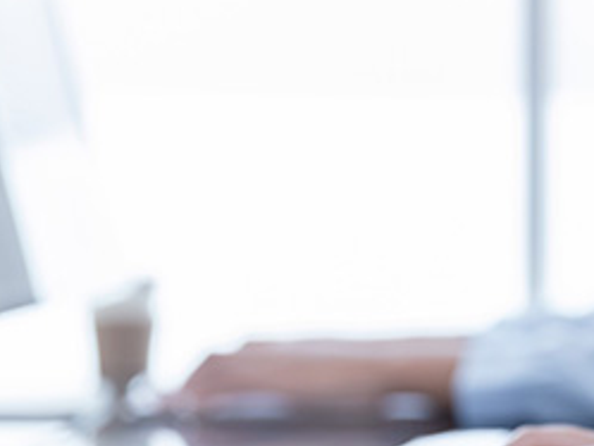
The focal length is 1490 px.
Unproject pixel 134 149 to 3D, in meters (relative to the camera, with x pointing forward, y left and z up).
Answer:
(3.63, 0.39, 0.18)

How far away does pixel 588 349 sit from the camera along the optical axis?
130 cm

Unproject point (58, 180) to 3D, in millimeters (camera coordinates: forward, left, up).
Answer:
(1248, 198, 35)

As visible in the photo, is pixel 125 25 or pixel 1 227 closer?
pixel 1 227

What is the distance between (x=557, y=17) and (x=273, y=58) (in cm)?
71

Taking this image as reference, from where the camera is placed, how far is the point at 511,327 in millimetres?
1407

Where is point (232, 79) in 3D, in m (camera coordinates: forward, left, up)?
(3.58, 0.15, 0.34)

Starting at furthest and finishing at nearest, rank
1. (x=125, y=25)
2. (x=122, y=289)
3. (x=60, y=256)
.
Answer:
(x=125, y=25) → (x=122, y=289) → (x=60, y=256)

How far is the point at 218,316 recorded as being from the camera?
3.74m

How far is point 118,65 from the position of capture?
358cm

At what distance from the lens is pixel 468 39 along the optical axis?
3534 millimetres

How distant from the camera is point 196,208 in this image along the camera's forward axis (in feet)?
11.9

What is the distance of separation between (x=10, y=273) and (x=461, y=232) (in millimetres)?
2642

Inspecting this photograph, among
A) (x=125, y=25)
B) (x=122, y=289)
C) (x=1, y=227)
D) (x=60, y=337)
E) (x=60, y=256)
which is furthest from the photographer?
(x=125, y=25)

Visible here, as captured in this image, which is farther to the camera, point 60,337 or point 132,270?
point 60,337

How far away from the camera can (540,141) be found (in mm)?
3057

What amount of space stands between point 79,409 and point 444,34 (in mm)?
2342

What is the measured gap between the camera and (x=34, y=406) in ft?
4.47

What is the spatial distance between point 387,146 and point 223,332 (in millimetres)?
612

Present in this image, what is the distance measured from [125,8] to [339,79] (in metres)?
0.54

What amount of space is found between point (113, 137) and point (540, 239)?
1.13 m

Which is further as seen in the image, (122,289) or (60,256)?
(122,289)

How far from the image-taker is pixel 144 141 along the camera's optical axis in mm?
3616
